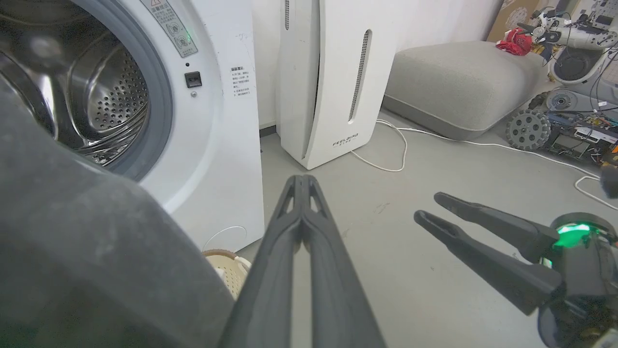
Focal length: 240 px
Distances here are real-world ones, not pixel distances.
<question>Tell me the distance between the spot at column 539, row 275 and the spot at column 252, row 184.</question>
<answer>46.0 cm.</answer>
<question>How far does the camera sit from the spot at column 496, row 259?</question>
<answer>15.0 cm.</answer>
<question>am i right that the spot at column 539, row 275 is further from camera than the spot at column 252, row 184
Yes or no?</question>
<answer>No.</answer>
